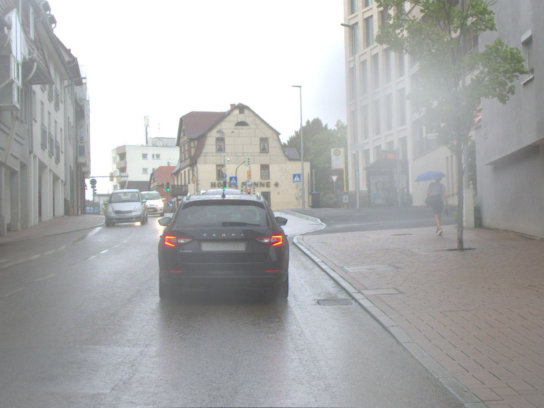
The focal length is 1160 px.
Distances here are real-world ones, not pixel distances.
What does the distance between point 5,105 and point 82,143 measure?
31.6m

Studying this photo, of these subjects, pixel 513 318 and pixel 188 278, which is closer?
pixel 513 318

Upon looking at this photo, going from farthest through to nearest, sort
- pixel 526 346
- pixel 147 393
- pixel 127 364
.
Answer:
pixel 526 346 → pixel 127 364 → pixel 147 393

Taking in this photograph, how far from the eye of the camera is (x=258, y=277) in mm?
14789

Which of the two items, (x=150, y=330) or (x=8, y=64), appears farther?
(x=8, y=64)

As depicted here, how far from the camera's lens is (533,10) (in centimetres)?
2879

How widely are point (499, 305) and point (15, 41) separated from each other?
28.0m

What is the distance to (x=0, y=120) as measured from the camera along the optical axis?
129 ft

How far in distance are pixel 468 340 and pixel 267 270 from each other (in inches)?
144

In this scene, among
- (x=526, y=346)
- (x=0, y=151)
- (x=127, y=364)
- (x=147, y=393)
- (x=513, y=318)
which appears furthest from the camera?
(x=0, y=151)

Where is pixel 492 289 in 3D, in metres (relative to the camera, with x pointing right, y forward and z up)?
(3.15, 16.76, -1.21)

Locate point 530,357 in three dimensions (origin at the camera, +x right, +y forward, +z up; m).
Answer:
(2.31, 10.46, -1.36)

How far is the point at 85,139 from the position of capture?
67407mm

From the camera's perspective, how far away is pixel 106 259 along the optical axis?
26375 millimetres

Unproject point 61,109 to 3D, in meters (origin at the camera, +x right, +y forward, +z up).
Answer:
(-10.51, 57.88, 4.67)

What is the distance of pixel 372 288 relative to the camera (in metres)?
17.8

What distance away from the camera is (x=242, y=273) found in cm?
1475

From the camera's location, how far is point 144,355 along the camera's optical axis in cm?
1091

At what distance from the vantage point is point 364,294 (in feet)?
54.9

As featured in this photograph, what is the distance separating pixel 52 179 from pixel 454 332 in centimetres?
4547

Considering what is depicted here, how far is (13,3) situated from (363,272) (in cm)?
2239

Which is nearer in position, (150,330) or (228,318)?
(150,330)

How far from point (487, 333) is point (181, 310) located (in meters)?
4.06
